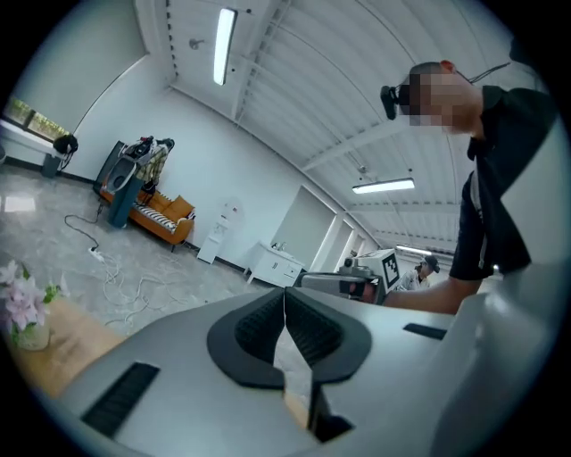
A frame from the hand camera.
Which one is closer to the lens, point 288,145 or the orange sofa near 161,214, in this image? orange sofa near 161,214
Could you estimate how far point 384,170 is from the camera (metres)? 1.96
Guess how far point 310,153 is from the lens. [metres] 2.66
